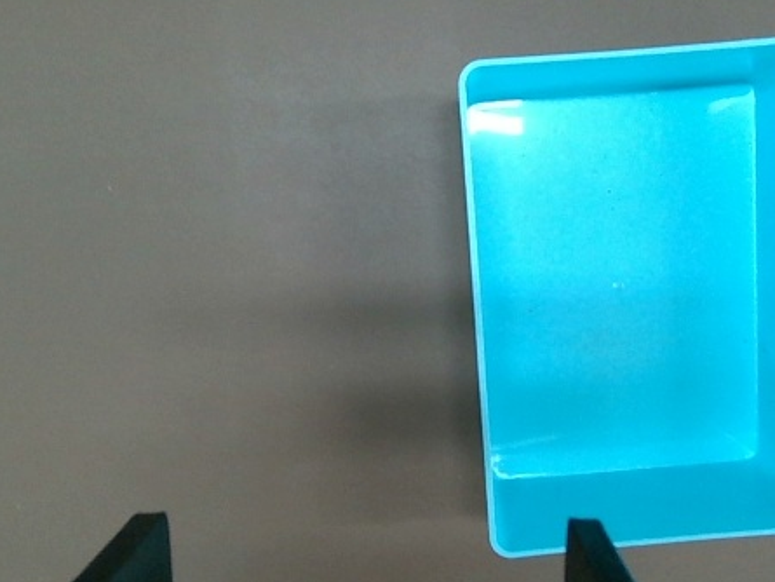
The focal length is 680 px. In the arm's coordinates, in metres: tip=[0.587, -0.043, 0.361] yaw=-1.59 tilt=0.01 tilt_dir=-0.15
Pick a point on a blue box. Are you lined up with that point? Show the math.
Blue box: at (660, 192)
Spot straight below the gripper: (399, 319)
Error right in the picture ≈ 0.201 m
Error up in the picture ≈ 0.096 m
Picture right, in the arm's axes = (cos(yaw), sin(yaw)) = (cos(-1.59), sin(-1.59)) = (-0.019, -1.000)
Picture up, in the arm's axes = (-sin(yaw), cos(yaw)) = (1.000, -0.019)
Move = error right · picture right + error up · picture up = 0.201 · (-0.019, -1.000) + 0.096 · (1.000, -0.019) = (0.092, -0.203) m
Goal = tip + move = (0.587, -0.043) + (0.092, -0.203) = (0.679, -0.246) m
Distance to move = √(0.092² + (-0.203)²) = 0.223 m
Lined up (within 0.02 m)? 0.223 ≥ 0.02, so no
